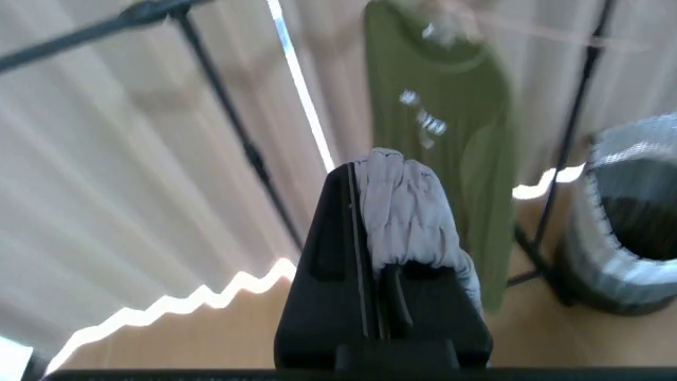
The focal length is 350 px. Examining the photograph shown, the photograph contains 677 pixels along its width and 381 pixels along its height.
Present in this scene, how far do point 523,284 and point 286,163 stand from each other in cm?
89.8

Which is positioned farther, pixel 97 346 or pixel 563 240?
pixel 97 346

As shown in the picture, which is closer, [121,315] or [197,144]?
[197,144]

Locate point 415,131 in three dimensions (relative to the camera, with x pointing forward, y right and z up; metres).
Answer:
(0.602, 0.140, 0.100)

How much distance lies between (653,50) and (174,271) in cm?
169.9

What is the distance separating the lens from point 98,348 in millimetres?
1385

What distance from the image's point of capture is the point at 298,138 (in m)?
0.945

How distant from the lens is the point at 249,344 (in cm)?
126.3

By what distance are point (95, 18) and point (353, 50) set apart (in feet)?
1.712

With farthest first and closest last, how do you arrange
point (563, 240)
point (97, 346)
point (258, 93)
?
point (97, 346) → point (563, 240) → point (258, 93)

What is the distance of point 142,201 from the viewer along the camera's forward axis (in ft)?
3.225

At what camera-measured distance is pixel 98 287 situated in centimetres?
121.5

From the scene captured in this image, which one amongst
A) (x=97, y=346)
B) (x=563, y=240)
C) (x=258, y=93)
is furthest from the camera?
(x=97, y=346)

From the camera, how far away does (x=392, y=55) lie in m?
0.565

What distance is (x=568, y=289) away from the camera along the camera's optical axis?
1.082 m

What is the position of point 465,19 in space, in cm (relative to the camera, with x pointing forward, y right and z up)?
(82.1, 31.3, 40.4)

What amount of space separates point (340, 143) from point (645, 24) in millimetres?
912

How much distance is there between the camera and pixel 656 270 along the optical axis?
30.51 inches

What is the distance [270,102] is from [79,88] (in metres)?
0.398

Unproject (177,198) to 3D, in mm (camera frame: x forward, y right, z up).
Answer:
(998, -452, -26)

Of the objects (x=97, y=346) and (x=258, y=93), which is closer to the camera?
(x=258, y=93)

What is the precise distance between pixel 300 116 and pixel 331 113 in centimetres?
8.2

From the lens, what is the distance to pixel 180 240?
1.133 meters
